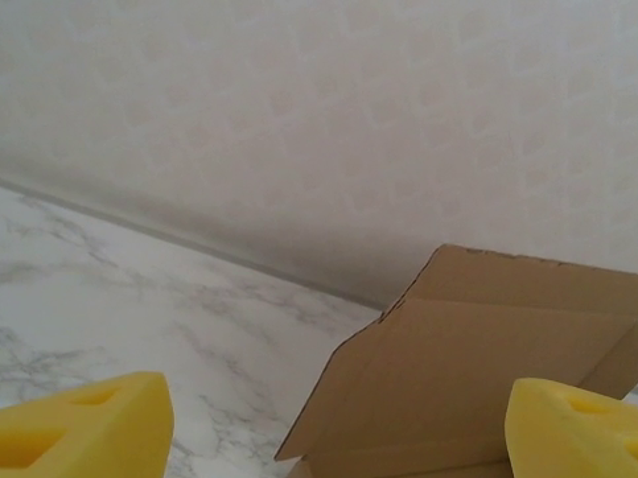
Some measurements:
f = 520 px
Which side of the marble at column 42, row 299 do I put my fingers on to slide it farther from the gripper, left or right, in the camera view?
(a) right
(b) left
=> (a) right
For the longest reach from an image edge to the marble at column 42, row 299, should the arm enter from the left or right edge?
(a) left
(b) right
=> (b) right
